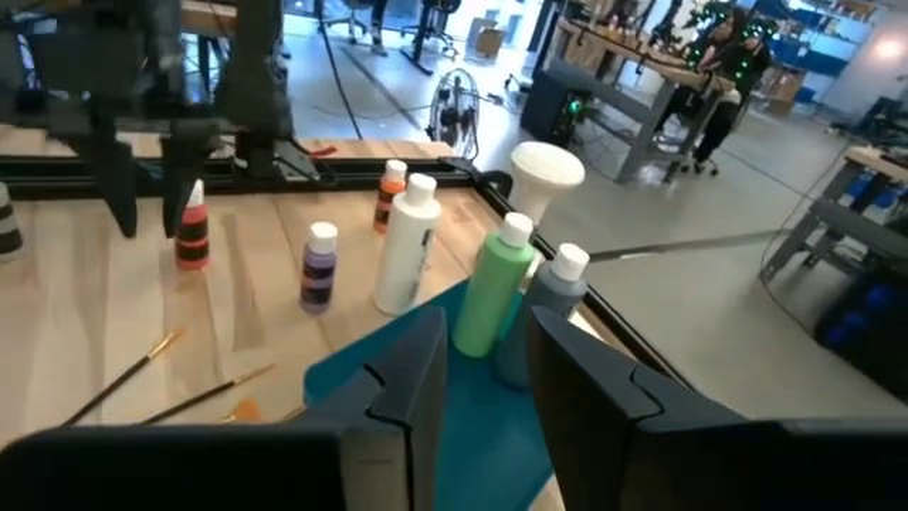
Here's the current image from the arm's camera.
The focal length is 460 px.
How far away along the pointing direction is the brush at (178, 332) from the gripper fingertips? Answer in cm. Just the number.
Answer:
27.9
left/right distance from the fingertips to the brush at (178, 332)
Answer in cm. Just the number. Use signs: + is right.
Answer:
-26.8
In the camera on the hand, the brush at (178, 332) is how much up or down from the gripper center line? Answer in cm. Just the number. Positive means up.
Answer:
-16.7
